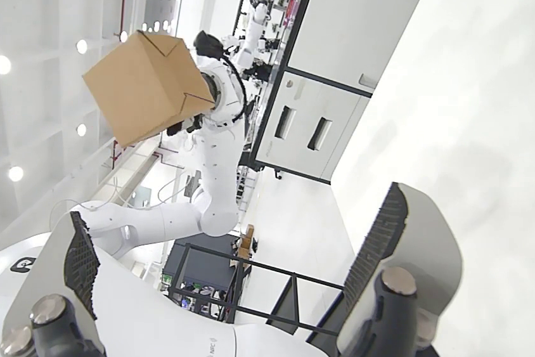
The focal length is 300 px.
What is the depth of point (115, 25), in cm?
573.8
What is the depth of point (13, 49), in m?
4.040
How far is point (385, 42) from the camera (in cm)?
91.0
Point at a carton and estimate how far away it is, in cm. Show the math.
Pixel: (142, 89)
Edges: (120, 44), (172, 125)
Apparent size = sqrt((172 - 120)^2 + (125 - 44)^2) = 96 px
Actual size: about 8.3 cm
Distance from the camera = focal length * actual size / apparent size = 300 * 8.3 / 96 = 25.9 cm
